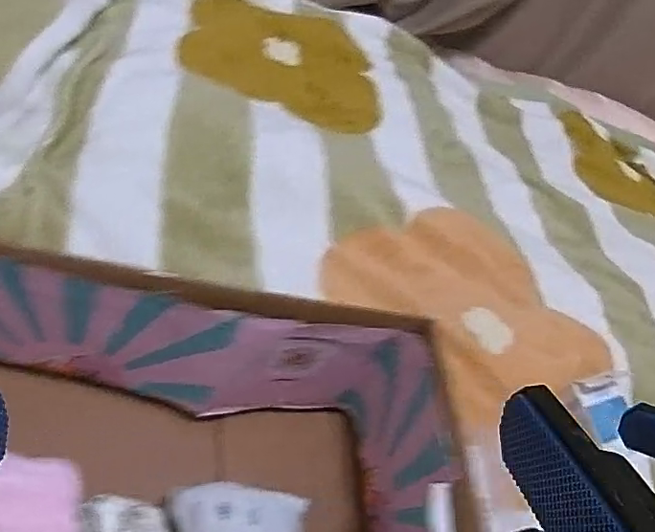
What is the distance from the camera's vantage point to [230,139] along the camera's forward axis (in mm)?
492

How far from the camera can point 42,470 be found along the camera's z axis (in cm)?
24.1

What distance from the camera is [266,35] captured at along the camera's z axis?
67.6 centimetres

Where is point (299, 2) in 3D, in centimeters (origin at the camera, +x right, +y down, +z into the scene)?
(-3.3, -36.3, 76.0)

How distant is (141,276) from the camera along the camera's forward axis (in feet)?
0.815

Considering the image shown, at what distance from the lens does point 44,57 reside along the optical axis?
43.5 centimetres

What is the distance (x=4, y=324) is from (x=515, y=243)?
47.2cm

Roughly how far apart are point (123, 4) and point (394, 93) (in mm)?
345

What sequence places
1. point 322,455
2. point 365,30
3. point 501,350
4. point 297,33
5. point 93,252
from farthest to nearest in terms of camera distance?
1. point 365,30
2. point 297,33
3. point 501,350
4. point 93,252
5. point 322,455

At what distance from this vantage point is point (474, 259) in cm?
52.4

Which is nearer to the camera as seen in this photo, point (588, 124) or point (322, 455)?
point (322, 455)

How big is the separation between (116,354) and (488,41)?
0.967 m

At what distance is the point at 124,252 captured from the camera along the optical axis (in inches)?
15.28

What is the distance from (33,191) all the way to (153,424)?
0.202 m

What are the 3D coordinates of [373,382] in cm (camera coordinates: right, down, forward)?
(2.6, 6.4, 32.2)

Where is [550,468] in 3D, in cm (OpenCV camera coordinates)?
(3.9, 3.5, 9.3)

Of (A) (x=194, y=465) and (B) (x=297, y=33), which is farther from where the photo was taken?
(B) (x=297, y=33)

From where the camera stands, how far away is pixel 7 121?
1.352 feet

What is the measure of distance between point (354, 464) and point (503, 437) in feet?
0.783

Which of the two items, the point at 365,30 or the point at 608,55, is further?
the point at 608,55

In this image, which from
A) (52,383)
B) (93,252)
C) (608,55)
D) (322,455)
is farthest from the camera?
(608,55)

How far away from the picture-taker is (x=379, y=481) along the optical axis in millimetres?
309

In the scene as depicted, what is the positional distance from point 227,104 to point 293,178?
100mm
